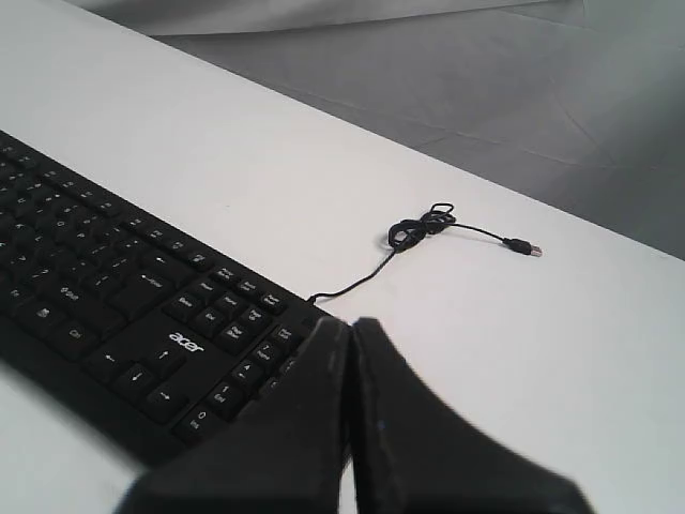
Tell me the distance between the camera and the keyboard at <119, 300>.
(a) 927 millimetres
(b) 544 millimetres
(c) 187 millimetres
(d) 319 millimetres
(d)

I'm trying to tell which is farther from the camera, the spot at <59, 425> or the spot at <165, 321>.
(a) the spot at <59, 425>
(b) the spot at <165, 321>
(b)

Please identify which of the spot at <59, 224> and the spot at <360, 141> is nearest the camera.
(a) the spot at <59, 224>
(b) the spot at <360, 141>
(a)

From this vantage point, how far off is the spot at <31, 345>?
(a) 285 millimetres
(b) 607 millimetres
(a)

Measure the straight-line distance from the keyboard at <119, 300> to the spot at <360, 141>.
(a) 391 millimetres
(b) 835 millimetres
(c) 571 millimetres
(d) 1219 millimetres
(a)

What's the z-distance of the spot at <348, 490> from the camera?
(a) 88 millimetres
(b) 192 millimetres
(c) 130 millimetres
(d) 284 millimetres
(d)

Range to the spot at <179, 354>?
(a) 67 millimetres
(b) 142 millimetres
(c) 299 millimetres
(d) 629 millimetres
(c)

